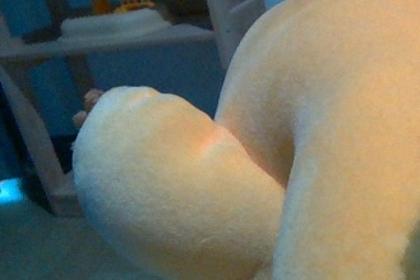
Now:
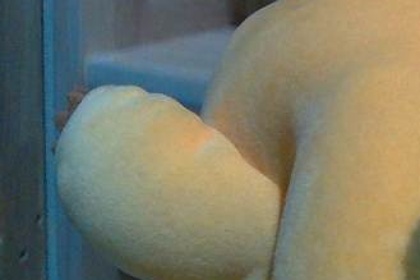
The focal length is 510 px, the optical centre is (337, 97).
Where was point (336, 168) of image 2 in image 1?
moved
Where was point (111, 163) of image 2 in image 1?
moved
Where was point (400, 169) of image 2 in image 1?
moved
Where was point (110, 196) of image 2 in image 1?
moved
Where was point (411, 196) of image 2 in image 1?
moved
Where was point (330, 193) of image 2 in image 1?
moved
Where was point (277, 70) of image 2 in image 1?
moved
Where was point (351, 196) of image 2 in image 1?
moved
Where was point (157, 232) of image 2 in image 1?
moved
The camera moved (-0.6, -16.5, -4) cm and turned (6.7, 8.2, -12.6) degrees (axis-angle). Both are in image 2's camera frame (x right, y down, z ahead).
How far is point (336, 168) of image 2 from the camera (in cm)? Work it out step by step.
Same point in image 1: it moved, so can't triangulate
Estimated depth ≈ 7.4 cm
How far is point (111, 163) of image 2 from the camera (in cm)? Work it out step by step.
Same point in image 1: it moved, so can't triangulate
Estimated depth ≈ 11.1 cm
